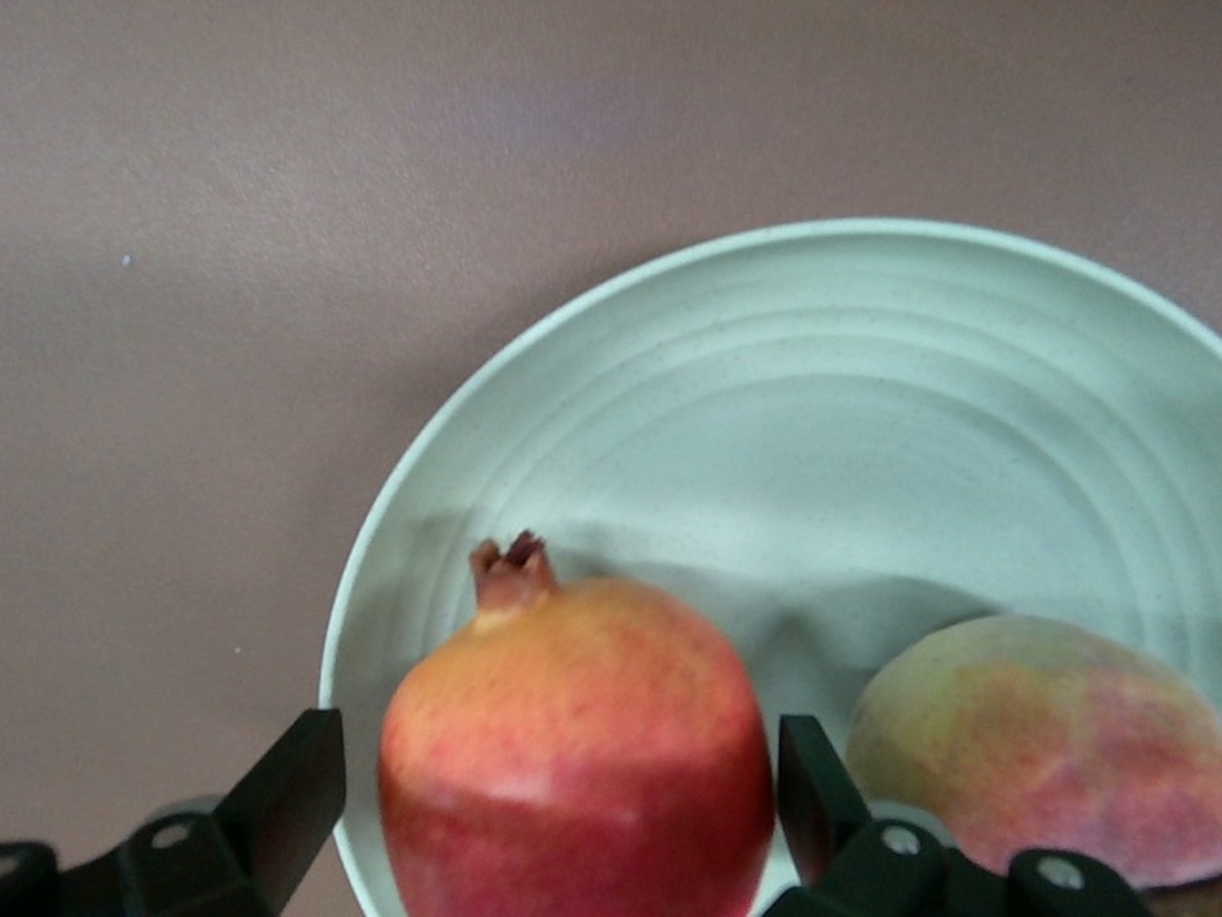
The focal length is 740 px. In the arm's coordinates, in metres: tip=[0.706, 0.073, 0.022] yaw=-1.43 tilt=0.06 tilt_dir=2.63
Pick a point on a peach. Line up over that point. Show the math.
Peach: at (1032, 746)
Spot straight below the gripper: (567, 730)
Gap right in the image ≈ 0.080 m
Gap up in the image ≈ 0.018 m, after correcting for the viewing angle (in raw pixels, the point is below the landing spot)
Image right, in the arm's axes = (cos(yaw), sin(yaw)) = (cos(-1.43), sin(-1.43)) = (0.140, -0.990)
Image up, in the arm's axes = (-sin(yaw), cos(yaw)) = (0.990, 0.140)
Move = gap right · image right + gap up · image up = 0.080 · (0.140, -0.990) + 0.018 · (0.990, 0.140) = (0.029, -0.077) m
New position = tip + move = (0.706, 0.073) + (0.029, -0.077) = (0.735, -0.004) m
Distance to move = √(0.029² + (-0.077)²) = 0.082 m
Lined up already (within 0.02 m)? 0.082 ≥ 0.02, so no
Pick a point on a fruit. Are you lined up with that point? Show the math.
Fruit: at (573, 755)
Spot straight below the gripper: (567, 730)
Gap right in the image ≈ 0.005 m
Gap up in the image ≈ 0.019 m, after correcting for the viewing angle (in raw pixels, the point is below the landing spot)
Image right, in the arm's axes = (cos(yaw), sin(yaw)) = (cos(-1.43), sin(-1.43)) = (0.140, -0.990)
Image up, in the arm's axes = (-sin(yaw), cos(yaw)) = (0.990, 0.140)
Move = gap right · image right + gap up · image up = 0.005 · (0.140, -0.990) + 0.019 · (0.990, 0.140) = (0.020, -0.002) m
New position = tip + move = (0.706, 0.073) + (0.020, -0.002) = (0.726, 0.071) m
Distance to move = √(0.020² + (-0.002)²) = 0.02010 m
Lined up (within 0.02 m)? 0.02010 ≥ 0.02, so no
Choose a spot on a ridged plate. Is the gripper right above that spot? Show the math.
Ridged plate: at (860, 423)
Spot straight below the gripper: (567, 730)
Gap right in the image ≈ 0.066 m
Gap up in the image ≈ 0.066 m
Image right, in the arm's axes = (cos(yaw), sin(yaw)) = (cos(-1.43), sin(-1.43)) = (0.140, -0.990)
Image up, in the arm's axes = (-sin(yaw), cos(yaw)) = (0.990, 0.140)
Move = gap right · image right + gap up · image up = 0.066 · (0.140, -0.990) + 0.066 · (0.990, 0.140) = (0.075, -0.056) m
New position = tip + move = (0.706, 0.073) + (0.075, -0.056) = (0.781, 0.017) m
Distance to move = √(0.075² + (-0.056)²) = 0.094 m
Lined up (within 0.02 m)? 0.094 ≥ 0.02, so no
